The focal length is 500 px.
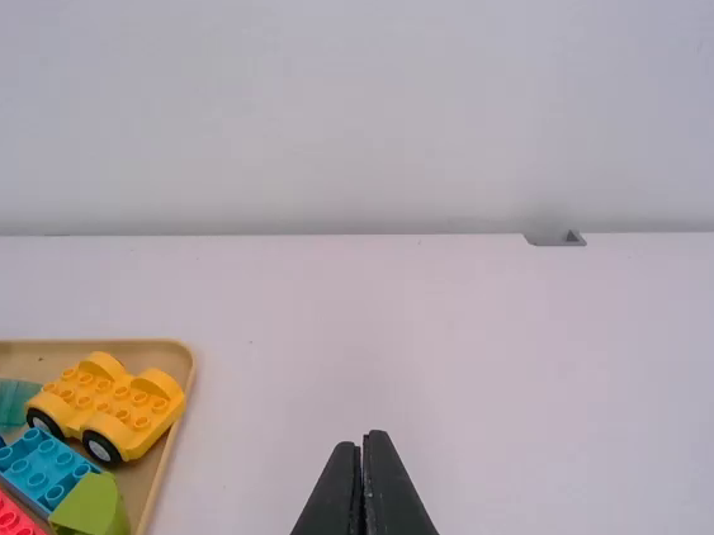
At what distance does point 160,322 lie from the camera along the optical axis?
42.3 cm

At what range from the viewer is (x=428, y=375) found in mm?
375

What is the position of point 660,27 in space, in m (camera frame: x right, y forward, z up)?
(0.299, 0.495, 0.237)

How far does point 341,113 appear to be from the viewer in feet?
1.727

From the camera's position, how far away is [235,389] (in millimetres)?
359

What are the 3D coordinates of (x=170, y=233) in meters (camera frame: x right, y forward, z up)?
(-0.222, 0.588, 0.040)

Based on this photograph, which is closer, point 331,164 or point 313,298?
point 313,298

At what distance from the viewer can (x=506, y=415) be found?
1.123 ft

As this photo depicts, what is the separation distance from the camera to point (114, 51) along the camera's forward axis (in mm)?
486

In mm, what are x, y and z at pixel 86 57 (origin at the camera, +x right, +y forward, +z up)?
(-266, 488, 206)

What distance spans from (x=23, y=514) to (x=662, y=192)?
2.196 ft

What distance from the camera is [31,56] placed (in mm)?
485

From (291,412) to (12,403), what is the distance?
0.188m

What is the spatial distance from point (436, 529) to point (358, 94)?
41.0cm

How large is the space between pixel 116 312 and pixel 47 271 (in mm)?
114

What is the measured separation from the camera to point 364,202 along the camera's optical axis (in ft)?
1.897

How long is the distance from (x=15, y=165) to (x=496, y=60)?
1.721 ft

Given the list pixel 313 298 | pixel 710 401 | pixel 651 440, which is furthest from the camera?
pixel 313 298

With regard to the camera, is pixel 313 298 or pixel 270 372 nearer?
pixel 270 372

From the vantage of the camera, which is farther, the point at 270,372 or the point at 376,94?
the point at 376,94

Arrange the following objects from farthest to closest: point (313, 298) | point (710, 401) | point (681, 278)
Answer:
1. point (681, 278)
2. point (313, 298)
3. point (710, 401)

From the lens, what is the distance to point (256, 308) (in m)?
0.443

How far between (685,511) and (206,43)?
536mm
